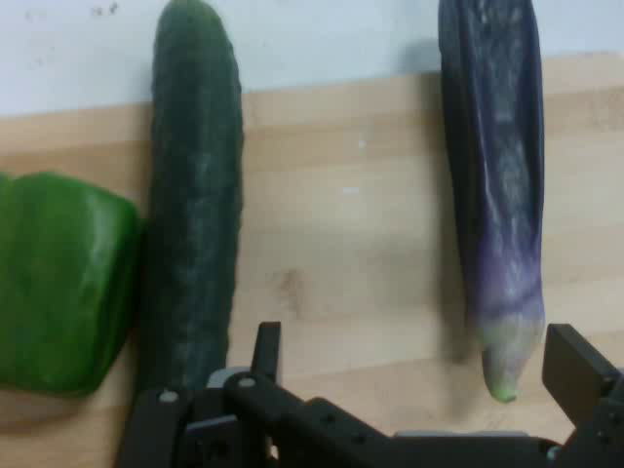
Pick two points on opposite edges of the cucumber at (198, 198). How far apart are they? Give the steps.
Actual size ≈ 3.7 cm
Opposite edges: (149, 196), (242, 201)
Size in the image = √((242 - 149)² + (201 - 196)²) = 93 px
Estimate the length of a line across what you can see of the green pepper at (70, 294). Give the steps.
Actual size ≈ 7.6 cm
Opposite edges: (70, 179), (70, 395)
Size in the image = 395 - 179 = 216 px
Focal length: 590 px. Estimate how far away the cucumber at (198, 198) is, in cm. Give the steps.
Depth = focal length · actual size / size in the image = 590 · 3.7 / 93 = 23.5 cm
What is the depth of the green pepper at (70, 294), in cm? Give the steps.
Depth = focal length · actual size / size in the image = 590 · 7.6 / 216 = 20.8 cm
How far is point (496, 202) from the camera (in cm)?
24.7
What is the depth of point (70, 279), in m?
0.202
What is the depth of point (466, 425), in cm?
24.8
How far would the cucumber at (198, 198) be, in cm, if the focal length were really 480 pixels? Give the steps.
Depth = focal length · actual size / size in the image = 480 · 3.7 / 93 = 19.1 cm
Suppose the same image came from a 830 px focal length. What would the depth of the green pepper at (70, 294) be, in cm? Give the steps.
Depth = focal length · actual size / size in the image = 830 · 7.6 / 216 = 29.2 cm
